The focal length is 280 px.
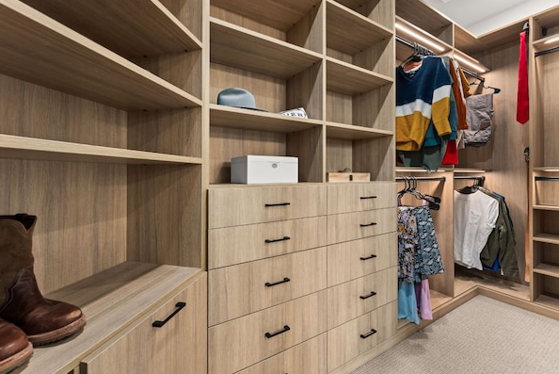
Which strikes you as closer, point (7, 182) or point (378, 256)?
point (7, 182)

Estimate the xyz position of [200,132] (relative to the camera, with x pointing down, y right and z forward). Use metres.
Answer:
(-0.22, -0.32, 1.15)

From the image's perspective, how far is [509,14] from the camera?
2.77 meters

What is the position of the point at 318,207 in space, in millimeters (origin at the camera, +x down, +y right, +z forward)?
(108, 206, 1501)

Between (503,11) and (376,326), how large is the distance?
323 cm

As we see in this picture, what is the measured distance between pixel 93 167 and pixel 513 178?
3.49m

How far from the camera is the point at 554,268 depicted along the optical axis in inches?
95.6

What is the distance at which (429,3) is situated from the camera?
265cm

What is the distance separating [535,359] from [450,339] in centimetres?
45

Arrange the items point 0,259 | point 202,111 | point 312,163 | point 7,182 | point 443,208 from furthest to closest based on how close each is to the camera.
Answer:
point 443,208, point 312,163, point 202,111, point 7,182, point 0,259

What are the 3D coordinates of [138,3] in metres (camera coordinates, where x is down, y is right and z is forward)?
(-0.55, -0.43, 0.84)

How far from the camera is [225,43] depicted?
1386 mm

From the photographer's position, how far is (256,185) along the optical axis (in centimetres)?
136

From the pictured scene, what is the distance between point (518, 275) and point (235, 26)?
3.06 meters

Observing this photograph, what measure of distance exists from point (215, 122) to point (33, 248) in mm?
937

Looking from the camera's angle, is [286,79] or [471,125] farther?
[471,125]

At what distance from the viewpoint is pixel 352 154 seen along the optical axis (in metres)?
2.20

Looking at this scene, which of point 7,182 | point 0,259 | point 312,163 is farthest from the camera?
point 312,163

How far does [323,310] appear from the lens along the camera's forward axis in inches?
60.4

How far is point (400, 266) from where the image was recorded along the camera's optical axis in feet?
6.56

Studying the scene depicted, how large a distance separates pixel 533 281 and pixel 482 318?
0.58 metres

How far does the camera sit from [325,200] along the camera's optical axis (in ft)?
5.03
